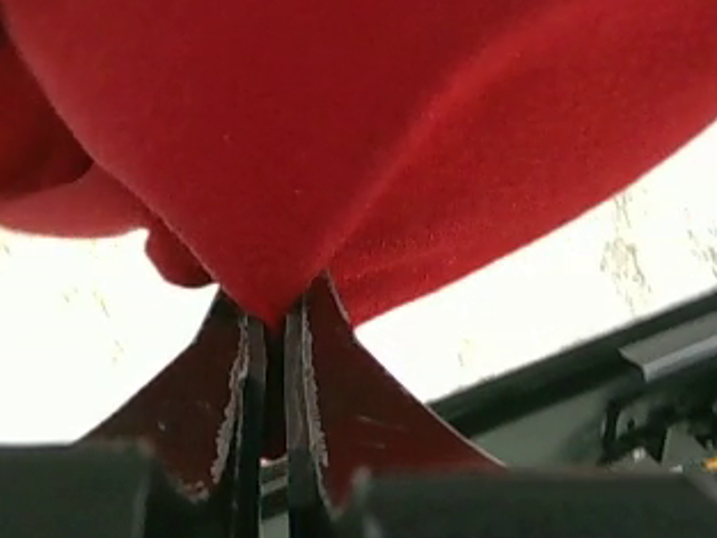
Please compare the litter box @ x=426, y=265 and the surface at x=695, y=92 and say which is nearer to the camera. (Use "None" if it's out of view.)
None
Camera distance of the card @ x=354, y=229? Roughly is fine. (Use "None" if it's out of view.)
None
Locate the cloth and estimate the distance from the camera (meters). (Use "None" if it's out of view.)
x=459, y=28, 0.14 metres
